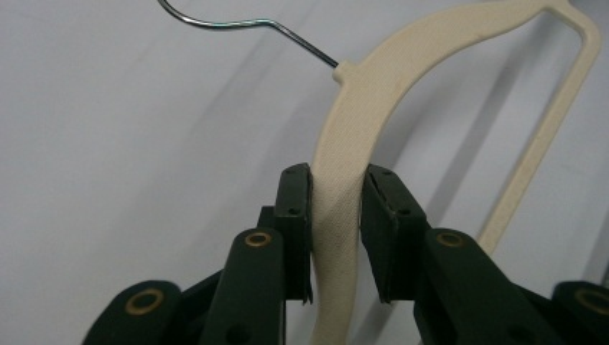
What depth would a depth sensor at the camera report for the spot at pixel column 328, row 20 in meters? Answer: Depth: 0.166 metres.
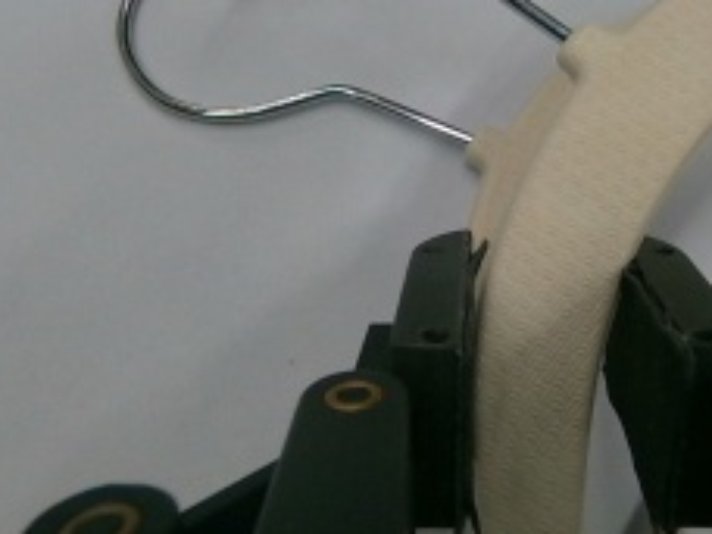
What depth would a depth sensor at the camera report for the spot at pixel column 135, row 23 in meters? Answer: Depth: 0.143 metres.
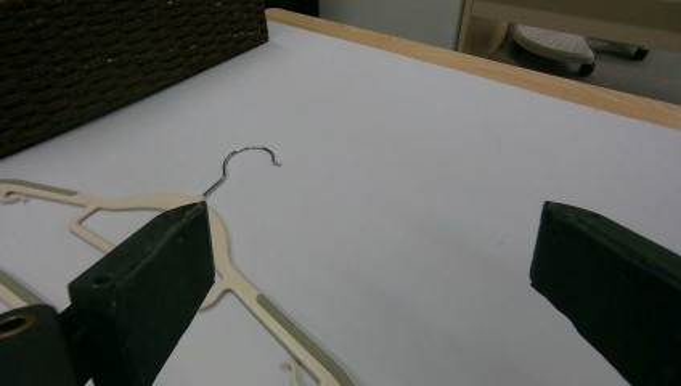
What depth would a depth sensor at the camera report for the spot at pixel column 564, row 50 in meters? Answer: Depth: 1.542 metres.
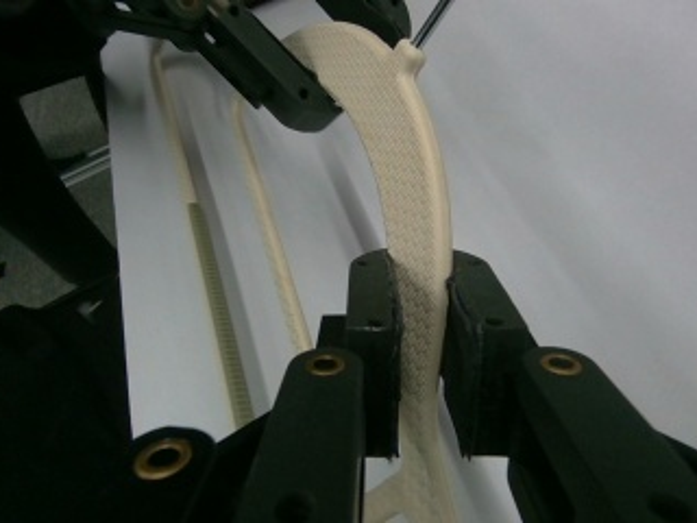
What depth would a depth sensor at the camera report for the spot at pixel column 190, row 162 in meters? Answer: Depth: 0.243 metres.
